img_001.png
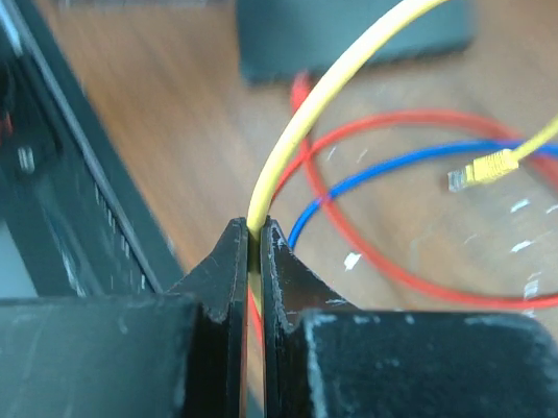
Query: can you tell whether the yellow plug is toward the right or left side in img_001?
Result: Right
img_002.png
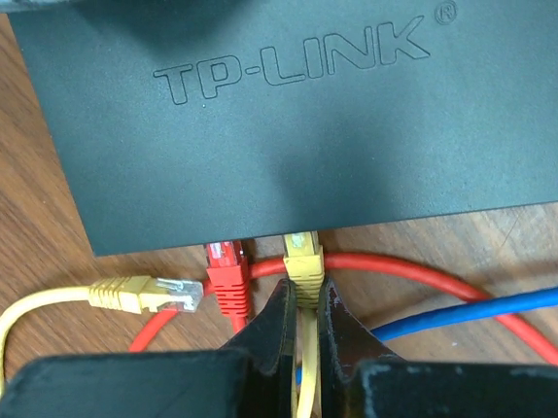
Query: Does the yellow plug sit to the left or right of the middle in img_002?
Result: Left
